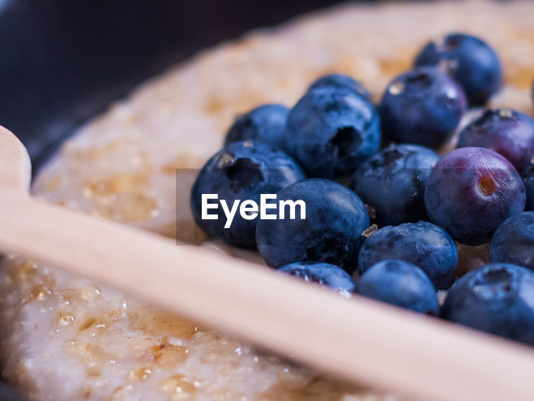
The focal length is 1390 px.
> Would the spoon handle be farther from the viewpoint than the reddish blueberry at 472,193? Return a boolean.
False
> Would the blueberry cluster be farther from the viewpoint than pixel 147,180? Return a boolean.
False
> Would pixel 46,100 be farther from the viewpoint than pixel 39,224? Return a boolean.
True
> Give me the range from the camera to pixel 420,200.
Approximately 18.9 centimetres.
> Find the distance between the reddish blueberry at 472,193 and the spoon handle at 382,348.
Approximately 4.4 centimetres.
